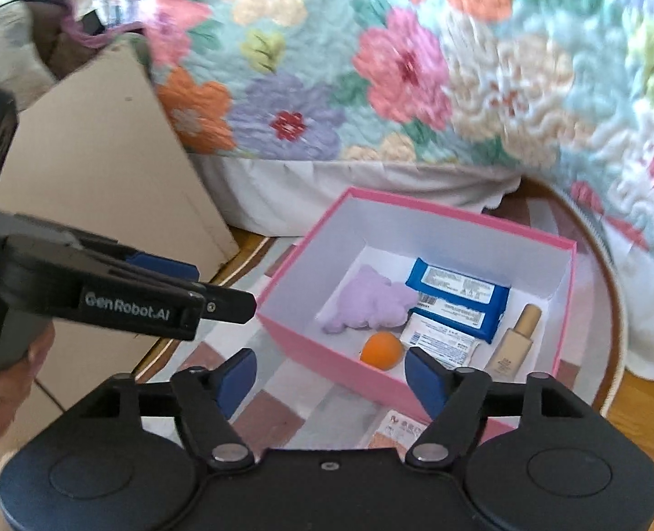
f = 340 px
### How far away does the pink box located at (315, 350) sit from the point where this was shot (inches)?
About 11.8 inches

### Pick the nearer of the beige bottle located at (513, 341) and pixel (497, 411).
Pixel (497, 411)

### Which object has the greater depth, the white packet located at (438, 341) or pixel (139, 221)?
Pixel (139, 221)

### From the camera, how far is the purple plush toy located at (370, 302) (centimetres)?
About 37.5 centimetres

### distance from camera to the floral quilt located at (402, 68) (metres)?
About 0.337 metres

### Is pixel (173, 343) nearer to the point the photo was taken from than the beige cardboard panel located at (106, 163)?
No

